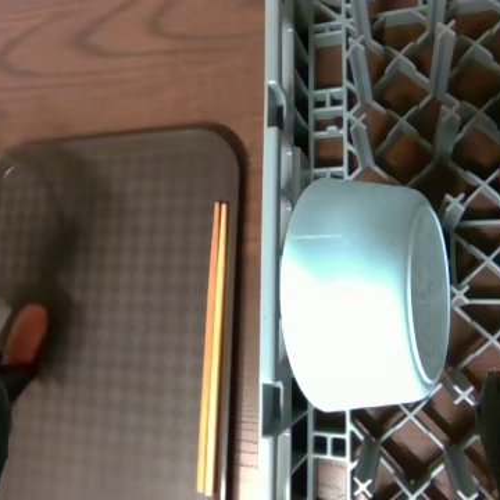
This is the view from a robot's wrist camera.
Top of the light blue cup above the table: 17.7 cm
